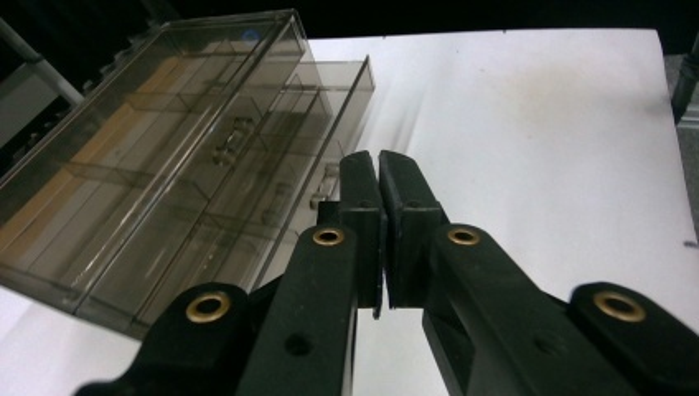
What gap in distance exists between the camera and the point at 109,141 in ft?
0.907

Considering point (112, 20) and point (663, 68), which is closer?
point (663, 68)

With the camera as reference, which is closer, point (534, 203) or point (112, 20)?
point (534, 203)

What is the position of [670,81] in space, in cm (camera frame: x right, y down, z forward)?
(26.1, -9.5, 28.9)

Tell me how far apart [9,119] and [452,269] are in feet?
6.202

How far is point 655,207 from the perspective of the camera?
216 millimetres

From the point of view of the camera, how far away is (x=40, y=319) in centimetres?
27.9

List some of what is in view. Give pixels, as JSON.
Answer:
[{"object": "box", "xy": [167, 149]}]

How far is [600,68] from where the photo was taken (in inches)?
11.59

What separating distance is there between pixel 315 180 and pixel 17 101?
5.792 ft

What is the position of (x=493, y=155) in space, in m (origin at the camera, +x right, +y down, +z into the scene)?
(0.109, -0.032, 0.270)

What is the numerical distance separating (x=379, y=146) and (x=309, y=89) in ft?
0.249

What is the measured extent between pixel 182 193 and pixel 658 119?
0.321m

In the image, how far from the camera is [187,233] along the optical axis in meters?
0.202

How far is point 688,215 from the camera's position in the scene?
0.687 feet

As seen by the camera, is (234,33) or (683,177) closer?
(683,177)

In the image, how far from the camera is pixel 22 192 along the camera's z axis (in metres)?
0.238

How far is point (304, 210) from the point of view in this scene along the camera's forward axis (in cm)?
20.5
